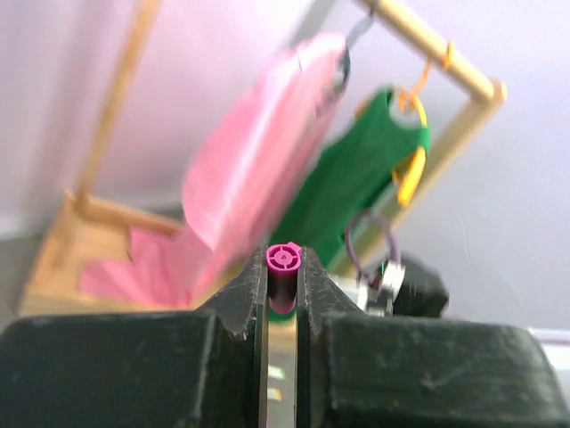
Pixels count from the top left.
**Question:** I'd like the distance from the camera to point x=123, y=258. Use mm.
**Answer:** Point x=123, y=258 sits 627 mm from the camera.

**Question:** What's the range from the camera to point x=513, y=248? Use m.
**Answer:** Measured from the camera, point x=513, y=248 is 0.668 m away.

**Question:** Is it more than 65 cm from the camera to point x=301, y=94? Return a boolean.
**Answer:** false

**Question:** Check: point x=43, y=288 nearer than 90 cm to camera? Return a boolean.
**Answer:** true

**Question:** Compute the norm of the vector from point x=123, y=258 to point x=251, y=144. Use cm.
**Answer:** Measured in 3D, the distance from point x=123, y=258 to point x=251, y=144 is 41.5 cm.

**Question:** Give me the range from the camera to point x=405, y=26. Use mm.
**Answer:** The camera is separated from point x=405, y=26 by 469 mm.

